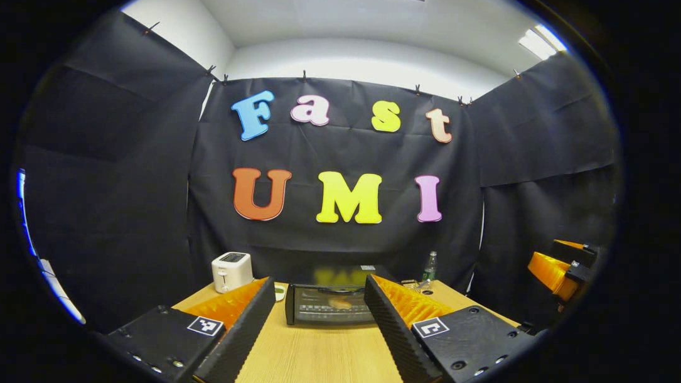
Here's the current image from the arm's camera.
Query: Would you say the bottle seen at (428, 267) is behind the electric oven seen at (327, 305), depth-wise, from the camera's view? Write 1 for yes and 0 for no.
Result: 1
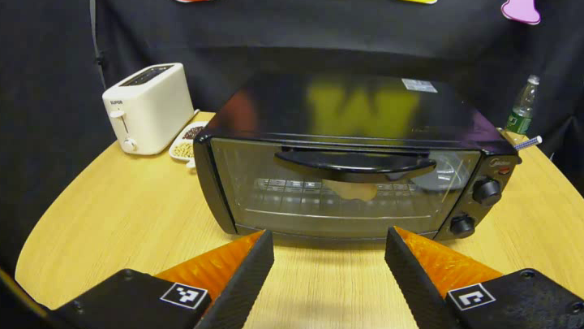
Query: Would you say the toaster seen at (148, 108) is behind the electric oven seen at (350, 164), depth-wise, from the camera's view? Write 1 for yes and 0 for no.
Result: 1
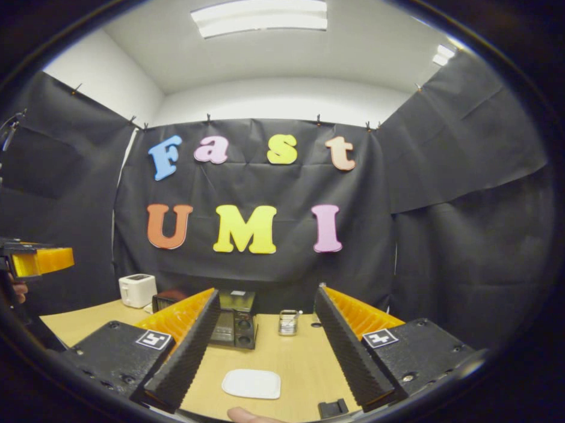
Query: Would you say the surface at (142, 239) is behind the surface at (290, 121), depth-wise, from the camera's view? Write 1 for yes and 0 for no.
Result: 0
